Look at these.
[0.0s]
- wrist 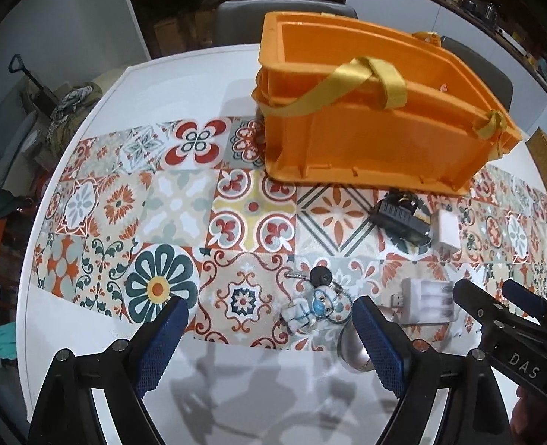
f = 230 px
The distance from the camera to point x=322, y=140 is 0.205 m.
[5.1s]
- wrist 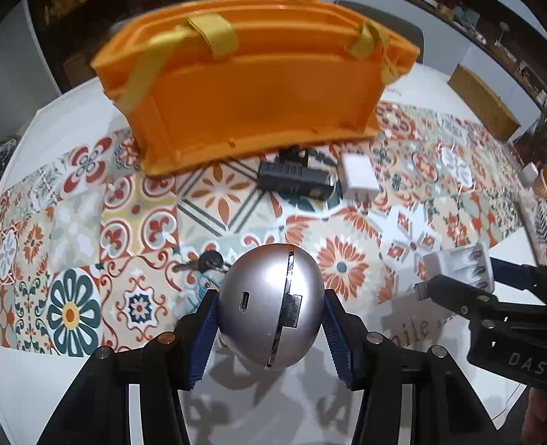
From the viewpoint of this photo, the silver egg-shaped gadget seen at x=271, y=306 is 0.093 m away.
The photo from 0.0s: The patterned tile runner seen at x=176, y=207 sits 0.251 m from the camera.
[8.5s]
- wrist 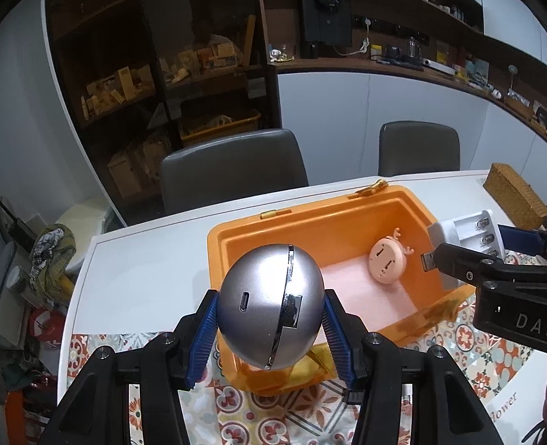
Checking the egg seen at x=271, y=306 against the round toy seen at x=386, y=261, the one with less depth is the egg.
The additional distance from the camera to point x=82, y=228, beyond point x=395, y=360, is 0.901 m.
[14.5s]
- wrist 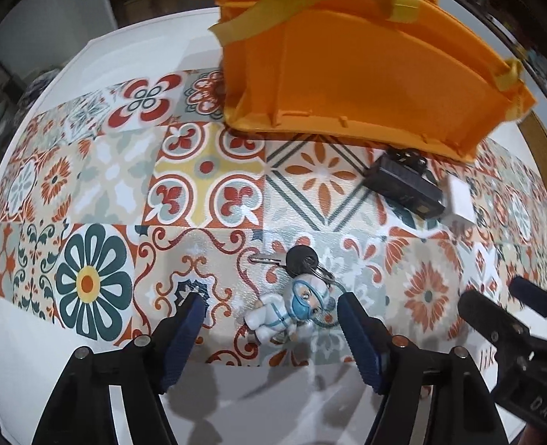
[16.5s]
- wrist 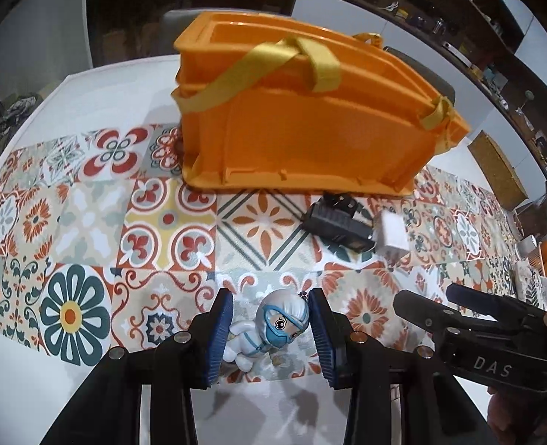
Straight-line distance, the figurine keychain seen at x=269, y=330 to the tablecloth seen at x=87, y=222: 0.211 m.
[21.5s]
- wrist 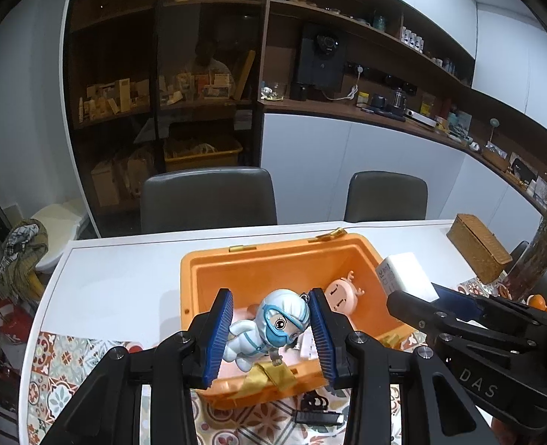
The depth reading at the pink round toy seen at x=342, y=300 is 0.361 m.
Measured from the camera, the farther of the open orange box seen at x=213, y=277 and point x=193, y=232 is point x=193, y=232.
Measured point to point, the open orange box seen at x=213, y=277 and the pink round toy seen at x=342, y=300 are 0.216 m apart.
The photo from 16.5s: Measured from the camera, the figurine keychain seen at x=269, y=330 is 0.099 m away.
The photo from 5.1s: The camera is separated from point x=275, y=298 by 0.094 m.
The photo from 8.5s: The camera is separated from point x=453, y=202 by 0.488 m.
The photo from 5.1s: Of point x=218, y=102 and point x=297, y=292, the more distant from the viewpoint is point x=218, y=102.
